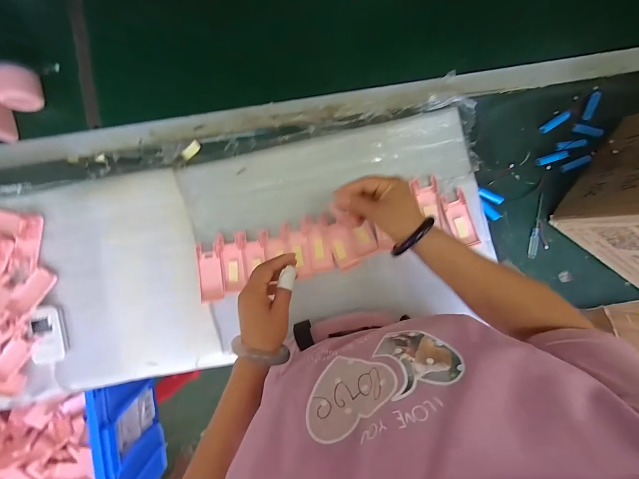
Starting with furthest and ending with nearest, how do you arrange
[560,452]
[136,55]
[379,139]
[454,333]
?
[136,55]
[379,139]
[454,333]
[560,452]

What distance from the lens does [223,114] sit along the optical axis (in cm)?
50.4

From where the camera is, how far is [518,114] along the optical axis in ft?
1.69

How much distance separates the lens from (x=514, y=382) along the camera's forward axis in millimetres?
202

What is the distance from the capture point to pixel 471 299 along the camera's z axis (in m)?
0.36

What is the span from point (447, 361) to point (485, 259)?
6.16 inches

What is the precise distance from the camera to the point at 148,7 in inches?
31.86

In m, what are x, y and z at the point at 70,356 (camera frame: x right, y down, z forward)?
(-0.438, 0.206, 0.511)

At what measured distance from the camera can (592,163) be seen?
49.3cm

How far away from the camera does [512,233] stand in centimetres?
52.7

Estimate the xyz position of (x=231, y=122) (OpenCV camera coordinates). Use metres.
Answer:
(-0.153, -0.201, 0.502)

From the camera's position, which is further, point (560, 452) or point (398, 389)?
point (398, 389)

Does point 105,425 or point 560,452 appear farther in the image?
point 105,425

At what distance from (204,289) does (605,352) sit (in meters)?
0.52

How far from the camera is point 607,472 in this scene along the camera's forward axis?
0.15m

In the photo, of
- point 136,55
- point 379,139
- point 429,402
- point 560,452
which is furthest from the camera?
point 136,55

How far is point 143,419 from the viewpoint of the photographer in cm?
74.0

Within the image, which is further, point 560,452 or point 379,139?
point 379,139

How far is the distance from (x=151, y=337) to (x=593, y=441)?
585mm

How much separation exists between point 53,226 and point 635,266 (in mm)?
979

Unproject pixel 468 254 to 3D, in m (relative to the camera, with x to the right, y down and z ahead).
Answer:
(0.177, 0.018, 0.348)

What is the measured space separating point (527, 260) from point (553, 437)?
0.43 m

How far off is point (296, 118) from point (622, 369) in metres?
0.50
